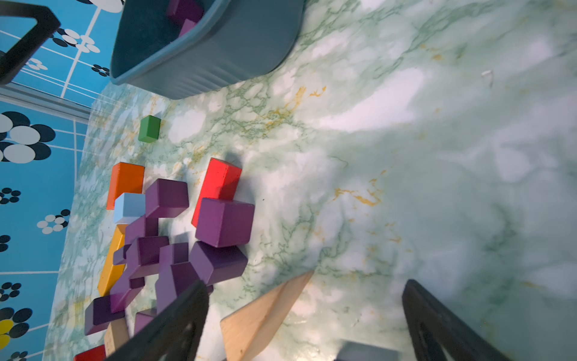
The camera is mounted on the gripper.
TCP advance needed to reach the red block at pixel (219, 184): 85mm
the tan wedge at pixel (266, 312) left or right of hand: Left
gripper-frame in-plane fingertip move to the red block at pixel (219, 184): Left by 69mm and up by 7mm
required vertical TCP shift to the tan wedge at pixel (266, 312), wrist frame: Down by 19mm
